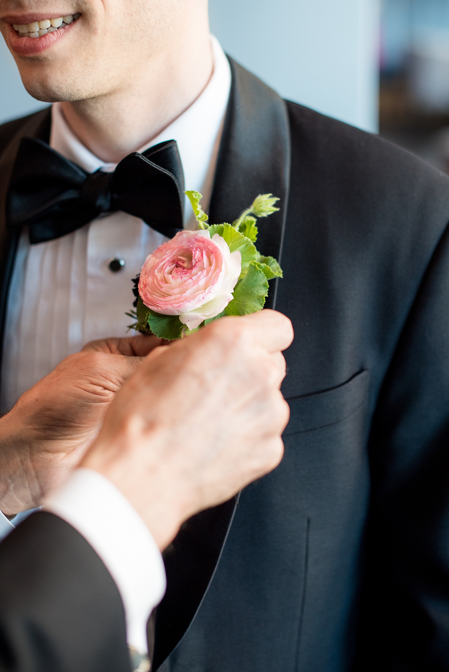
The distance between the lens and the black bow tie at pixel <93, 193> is 52 centimeters.
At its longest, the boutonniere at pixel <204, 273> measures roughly 10 centimeters.
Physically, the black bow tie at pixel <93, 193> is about 12 centimeters in length.
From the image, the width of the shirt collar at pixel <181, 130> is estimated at 13 centimeters.
